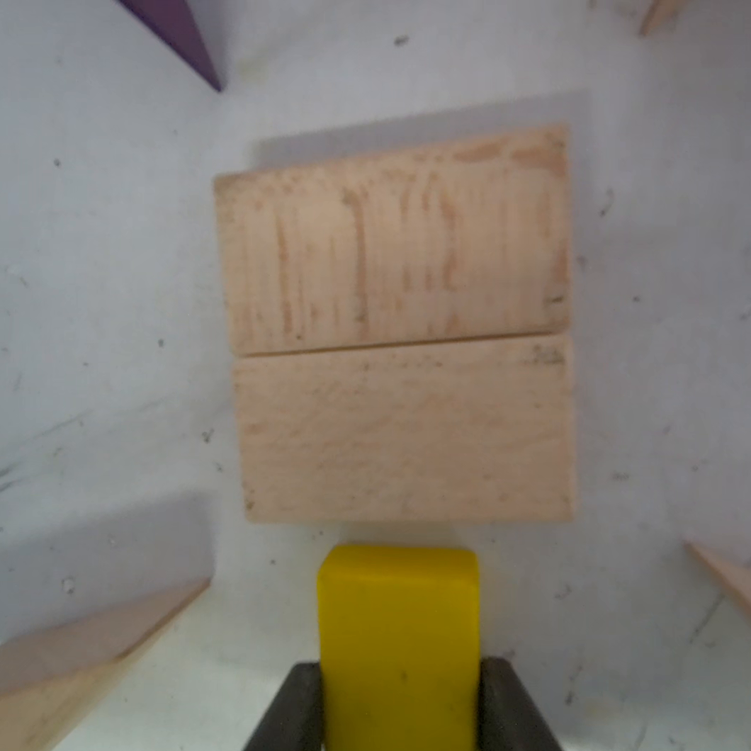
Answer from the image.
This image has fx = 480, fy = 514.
If the end effector wanted to touch the yellow bar, how should it shift along each of its own axes? A rough figure will do. Say it as you would aloud.
left by zero inches, up by one inch and forward by zero inches
Estimate depth: the rectangular block located at x=407, y=246. A rough figure will do. Say it as you would aloud.
three inches
In its own camera frame, must the tool tip rise or drop to point straight at the rectangular block located at x=407, y=246?
up
